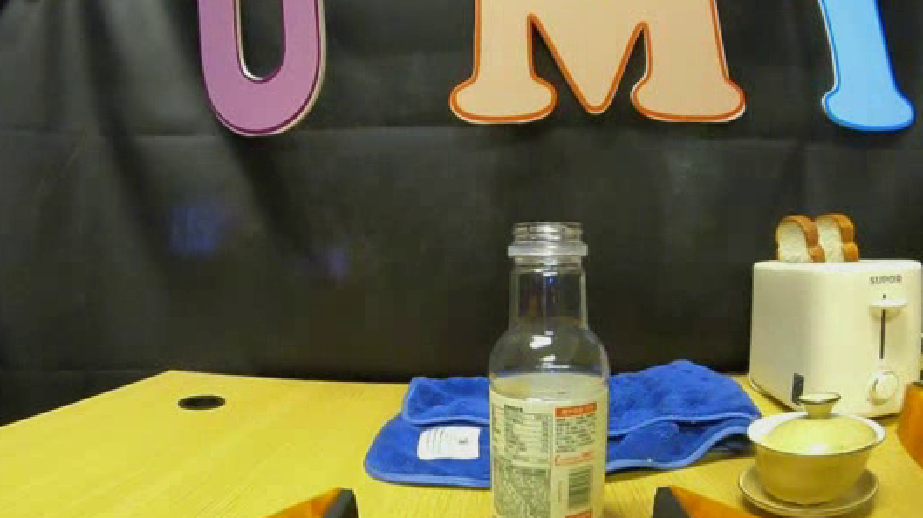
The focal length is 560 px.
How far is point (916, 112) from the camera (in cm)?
61.1
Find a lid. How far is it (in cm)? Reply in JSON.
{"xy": [826, 433], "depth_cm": 30.1}
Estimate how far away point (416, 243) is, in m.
0.635
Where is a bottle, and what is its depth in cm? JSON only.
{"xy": [546, 372], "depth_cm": 26.7}
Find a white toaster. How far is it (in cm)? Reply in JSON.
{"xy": [833, 311], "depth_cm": 40.8}
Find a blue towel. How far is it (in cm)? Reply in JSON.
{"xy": [679, 407], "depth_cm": 45.2}
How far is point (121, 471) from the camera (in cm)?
35.8
